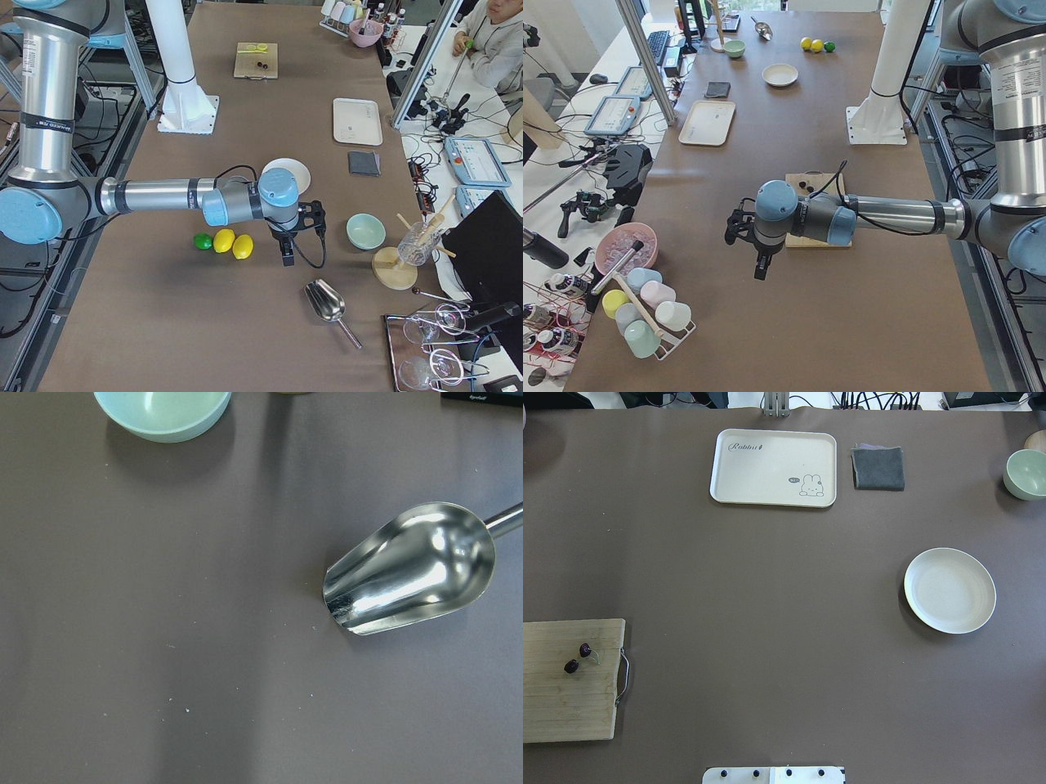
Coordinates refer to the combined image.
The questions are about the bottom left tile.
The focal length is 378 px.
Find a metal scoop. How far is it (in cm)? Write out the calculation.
Pixel: (409, 567)
Edges: (323, 592), (493, 541)
Apparent size = √((493 - 323)² + (592 - 541)²) = 177 px
Physical size ≈ 15.1 cm
Distance from the camera = focal length · physical size / apparent size = 378 · 15.1 / 177 = 32.2 cm
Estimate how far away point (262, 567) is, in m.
0.372
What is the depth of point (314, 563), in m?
0.370
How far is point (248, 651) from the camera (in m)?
0.362
